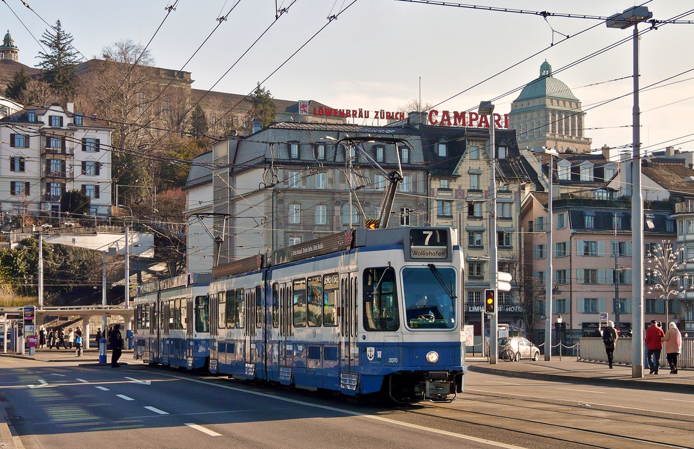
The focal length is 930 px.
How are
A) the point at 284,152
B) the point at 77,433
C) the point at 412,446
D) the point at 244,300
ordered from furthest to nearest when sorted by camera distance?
the point at 284,152, the point at 244,300, the point at 77,433, the point at 412,446

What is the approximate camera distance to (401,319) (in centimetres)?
1661

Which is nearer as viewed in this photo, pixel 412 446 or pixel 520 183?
pixel 412 446

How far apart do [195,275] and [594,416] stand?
59.5ft

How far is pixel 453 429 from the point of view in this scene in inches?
527

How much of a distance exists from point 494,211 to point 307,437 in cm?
2831

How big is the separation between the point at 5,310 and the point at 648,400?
54101 millimetres

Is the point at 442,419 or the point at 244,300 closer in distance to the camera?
the point at 442,419

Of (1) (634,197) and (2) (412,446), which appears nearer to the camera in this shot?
(2) (412,446)

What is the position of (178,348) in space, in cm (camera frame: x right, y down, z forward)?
(-595, 440, 3281)

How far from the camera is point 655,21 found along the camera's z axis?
22.1 m

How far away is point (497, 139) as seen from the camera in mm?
78375

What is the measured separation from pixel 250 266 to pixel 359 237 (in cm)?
777

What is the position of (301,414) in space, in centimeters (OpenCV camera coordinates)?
(-78, 327, 1594)

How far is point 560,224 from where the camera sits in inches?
3103

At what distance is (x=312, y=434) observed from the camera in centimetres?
1312

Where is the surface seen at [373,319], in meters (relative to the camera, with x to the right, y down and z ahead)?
(0.48, 1.73, 16.86)

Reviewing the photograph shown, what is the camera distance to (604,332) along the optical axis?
106ft

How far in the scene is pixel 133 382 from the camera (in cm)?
2616

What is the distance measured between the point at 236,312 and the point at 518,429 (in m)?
13.7

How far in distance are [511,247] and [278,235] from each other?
2044cm

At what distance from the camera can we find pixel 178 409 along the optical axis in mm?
17203

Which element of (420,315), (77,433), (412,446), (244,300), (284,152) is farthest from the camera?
(284,152)
